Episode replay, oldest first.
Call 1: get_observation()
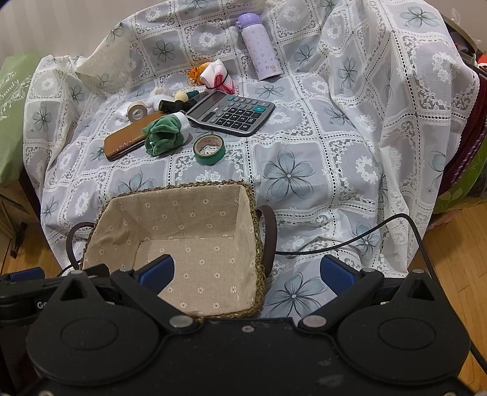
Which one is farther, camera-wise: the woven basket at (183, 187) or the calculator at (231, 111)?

The calculator.

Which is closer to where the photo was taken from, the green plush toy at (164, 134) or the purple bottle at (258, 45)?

The green plush toy.

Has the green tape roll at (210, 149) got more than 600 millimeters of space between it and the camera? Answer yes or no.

No.

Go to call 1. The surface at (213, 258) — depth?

Roughly 338 millimeters.

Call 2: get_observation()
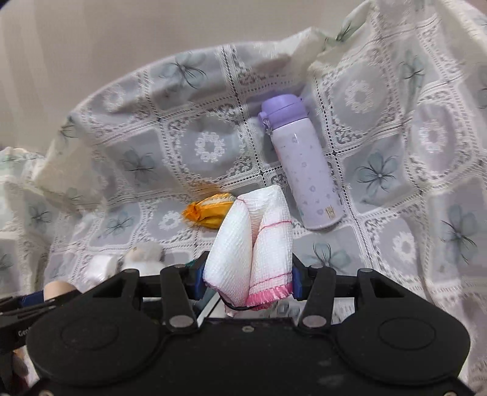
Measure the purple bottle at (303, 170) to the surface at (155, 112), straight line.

Roughly 229 millimeters.

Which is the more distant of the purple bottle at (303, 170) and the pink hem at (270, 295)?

The purple bottle.

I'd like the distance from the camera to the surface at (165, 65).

Roughly 272 millimeters.

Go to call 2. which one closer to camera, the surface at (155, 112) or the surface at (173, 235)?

The surface at (155, 112).

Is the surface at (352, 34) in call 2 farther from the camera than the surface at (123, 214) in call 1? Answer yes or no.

No.

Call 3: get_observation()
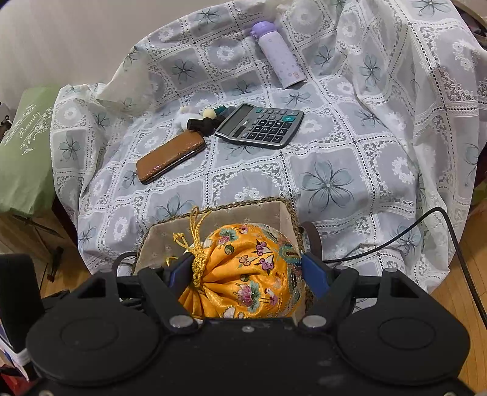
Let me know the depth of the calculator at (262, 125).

Roughly 409 millimeters.

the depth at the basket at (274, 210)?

Roughly 318 millimeters.

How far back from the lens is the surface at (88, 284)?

Roughly 68 millimeters.

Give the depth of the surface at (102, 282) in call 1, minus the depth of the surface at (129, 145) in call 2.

-237 millimeters.

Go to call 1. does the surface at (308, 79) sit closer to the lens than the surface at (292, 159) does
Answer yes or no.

No.

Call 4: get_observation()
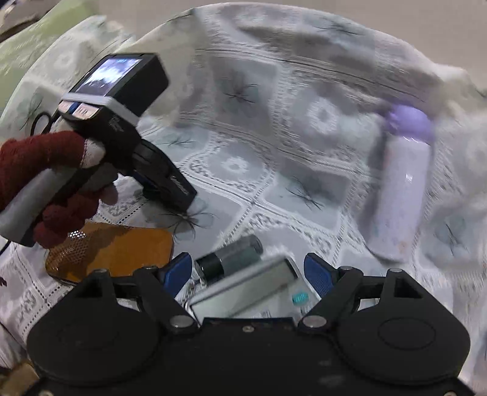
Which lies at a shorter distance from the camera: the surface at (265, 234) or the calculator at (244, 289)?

The calculator at (244, 289).

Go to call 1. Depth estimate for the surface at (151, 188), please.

Roughly 331 millimeters.

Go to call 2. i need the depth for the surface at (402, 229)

Roughly 269 millimeters.

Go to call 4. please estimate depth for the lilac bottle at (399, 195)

Roughly 230 millimeters.

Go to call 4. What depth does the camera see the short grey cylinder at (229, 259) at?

Roughly 210 millimeters.

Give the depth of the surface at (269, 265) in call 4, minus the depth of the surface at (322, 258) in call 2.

-71 millimeters.

